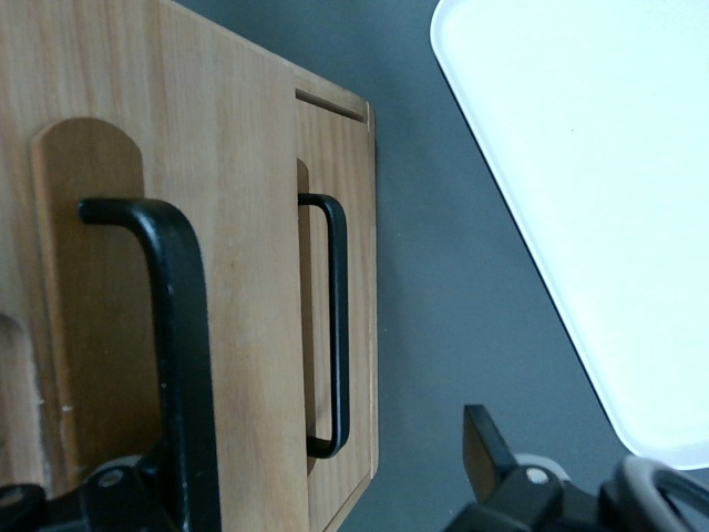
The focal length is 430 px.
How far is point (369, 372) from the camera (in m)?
0.386
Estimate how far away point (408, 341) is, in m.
0.385
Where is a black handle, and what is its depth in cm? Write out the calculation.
Location: (161, 227)
Edges: (129, 200), (216, 472)
Span in the image = sqrt((216 - 129)**2 + (472 - 200)**2) = 286 px
Physical span ~ 8.1 cm
Distance from the camera = focal length * physical span / span in the image = 430 * 8.1 / 286 = 12.2 cm
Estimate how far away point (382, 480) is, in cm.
41.8
